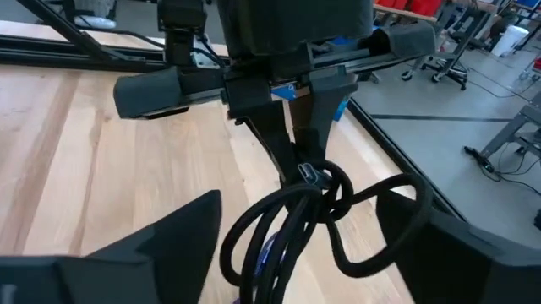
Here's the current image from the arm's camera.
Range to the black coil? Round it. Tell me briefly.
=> The depth is 12 cm.
